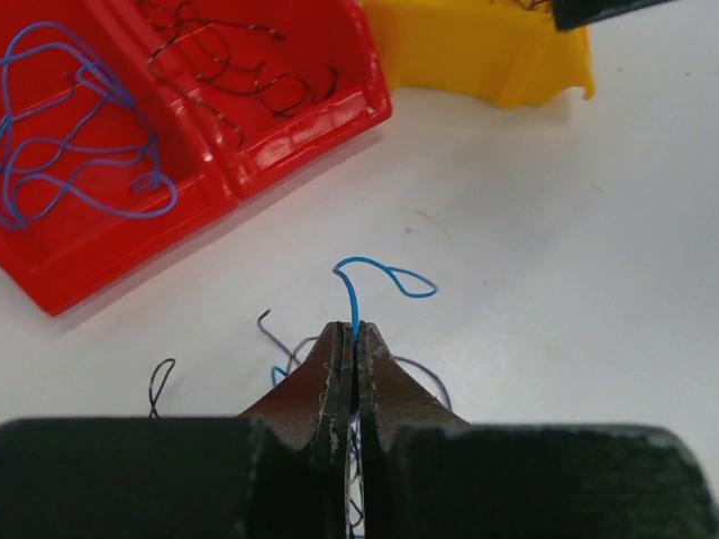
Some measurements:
The point at <625, 151> sits 359 mm from the camera.
The counter seen at <609, 281> sits 314 mm from the camera.
The point at <18, 237> sits 260 mm from the camera.
